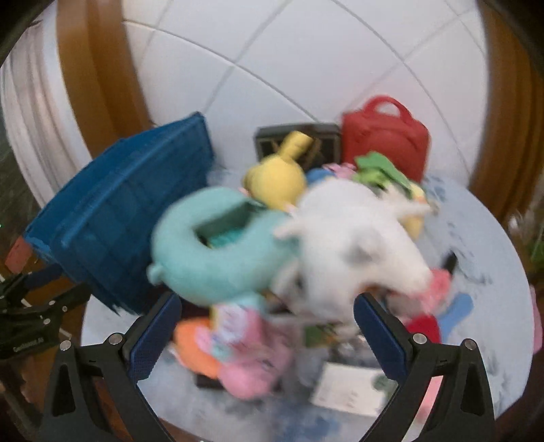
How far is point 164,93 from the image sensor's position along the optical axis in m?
0.66

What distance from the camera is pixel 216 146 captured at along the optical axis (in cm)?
82.2

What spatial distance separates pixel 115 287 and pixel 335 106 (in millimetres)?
822

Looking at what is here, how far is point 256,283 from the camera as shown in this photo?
0.28m

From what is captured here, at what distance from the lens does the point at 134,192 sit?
0.34 m

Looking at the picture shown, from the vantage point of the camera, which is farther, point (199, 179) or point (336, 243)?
point (199, 179)

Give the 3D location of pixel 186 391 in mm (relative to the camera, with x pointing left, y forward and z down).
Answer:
(153, 290, 301)

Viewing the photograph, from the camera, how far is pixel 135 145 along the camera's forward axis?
2.195 feet

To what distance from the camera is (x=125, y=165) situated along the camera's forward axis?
33.0cm

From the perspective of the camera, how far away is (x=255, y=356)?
23.0 cm

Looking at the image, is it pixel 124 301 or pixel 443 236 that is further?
pixel 443 236

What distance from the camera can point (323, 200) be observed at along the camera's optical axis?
0.30 m

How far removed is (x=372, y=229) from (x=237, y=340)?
8.16 inches

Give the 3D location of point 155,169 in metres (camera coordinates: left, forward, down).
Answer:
(0.244, 0.394, -0.136)

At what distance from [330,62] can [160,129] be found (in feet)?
2.08

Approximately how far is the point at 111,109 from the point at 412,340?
1.06 m

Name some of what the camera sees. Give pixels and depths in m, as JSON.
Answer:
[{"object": "white card", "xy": [350, 388], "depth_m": 0.230}]

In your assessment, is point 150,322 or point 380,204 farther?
point 380,204
